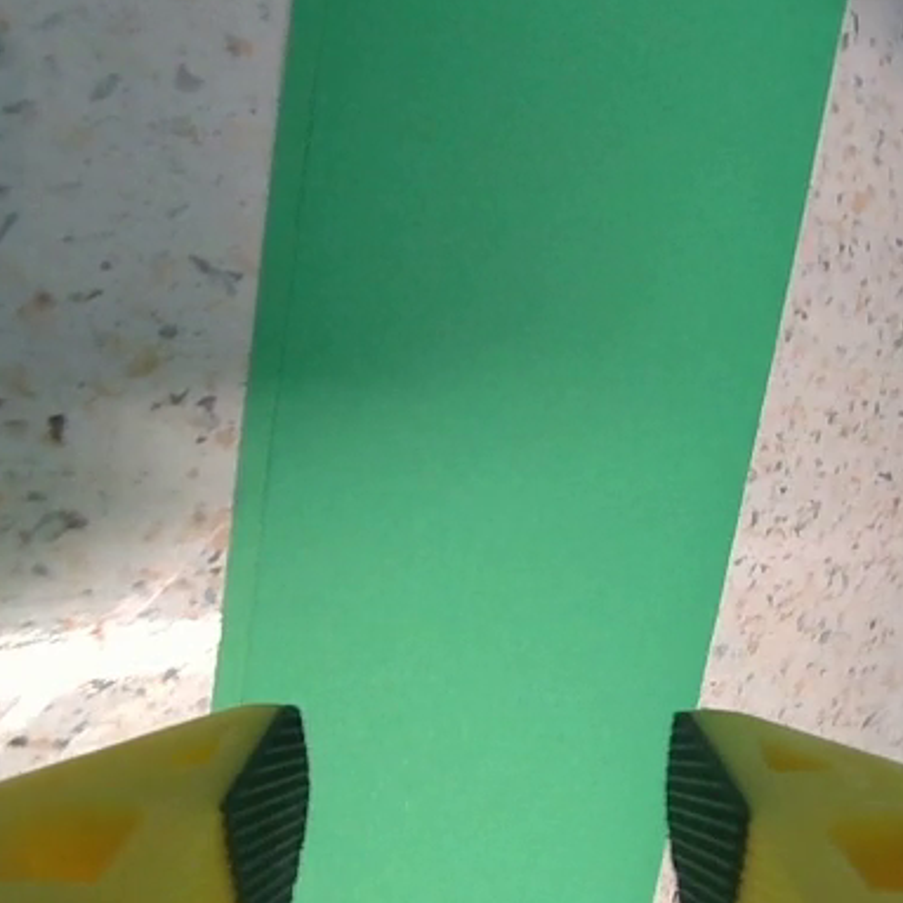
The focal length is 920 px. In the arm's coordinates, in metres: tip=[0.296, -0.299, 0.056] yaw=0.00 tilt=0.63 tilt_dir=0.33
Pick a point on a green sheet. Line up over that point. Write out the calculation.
Green sheet: pixel (559, 67)
Spot straight below the gripper: (305, 582)
Error right in the picture: about 0.043 m
Error up in the picture: about 0.070 m
Picture right, in the arm's axes = (cos(yaw), sin(yaw)) = (cos(0.00), sin(0.00)) = (1.000, 0.000)
Picture up, in the arm's axes = (-sin(yaw), cos(yaw)) = (0.000, 1.000)
Move = error right * picture right + error up * picture up = 0.043 * (1.000, 0.000) + 0.070 * (0.000, 1.000) = (0.043, 0.070) m
Target = tip + move = (0.296, -0.299) + (0.043, 0.070) = (0.339, -0.229) m
Length of the move = sqrt(0.043^2 + 0.070^2) = 0.082 m
Lined up before the move (within 0.02 m)? 0.082 >= 0.02, so no
